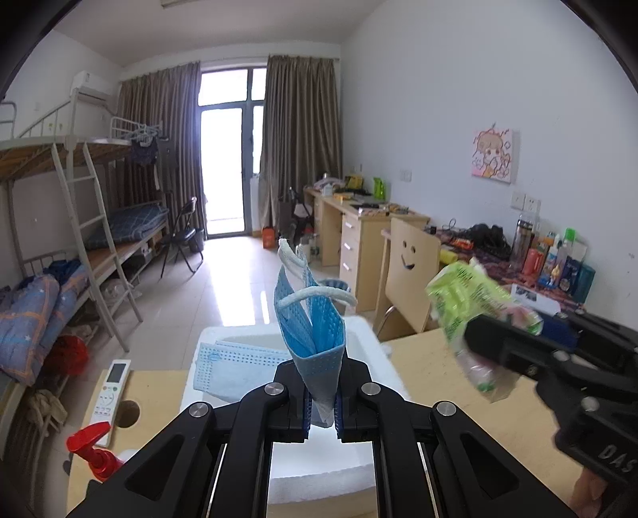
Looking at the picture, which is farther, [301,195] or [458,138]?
[301,195]

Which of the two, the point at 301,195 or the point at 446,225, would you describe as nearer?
the point at 446,225

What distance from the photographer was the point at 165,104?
2.208m

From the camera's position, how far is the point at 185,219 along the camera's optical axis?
2.691 metres

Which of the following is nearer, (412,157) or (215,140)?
(412,157)

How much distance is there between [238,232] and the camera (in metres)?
3.465

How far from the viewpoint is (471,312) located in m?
0.099

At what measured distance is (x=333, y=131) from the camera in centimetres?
300.1

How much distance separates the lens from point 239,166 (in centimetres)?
309.1

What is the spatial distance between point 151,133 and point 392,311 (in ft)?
9.292

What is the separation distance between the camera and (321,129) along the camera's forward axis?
9.758 feet

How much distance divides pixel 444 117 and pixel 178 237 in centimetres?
268.0

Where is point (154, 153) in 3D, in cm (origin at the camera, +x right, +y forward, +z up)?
(-177.0, 191.2, 131.4)

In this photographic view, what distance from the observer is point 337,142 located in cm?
307.5

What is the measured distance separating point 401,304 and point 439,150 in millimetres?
1139

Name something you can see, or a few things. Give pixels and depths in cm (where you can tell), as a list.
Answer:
- pack (467, 303): 10.3 cm
- smiley chair (407, 267): 98.5 cm
- white remote (112, 391)
- white foam box (375, 347): 21.8 cm
- wooden table (431, 375): 37.4 cm
- folded blue face mask (311, 323)

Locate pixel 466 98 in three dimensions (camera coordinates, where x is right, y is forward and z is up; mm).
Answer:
(890, 997, 1096)

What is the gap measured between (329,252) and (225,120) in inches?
95.66
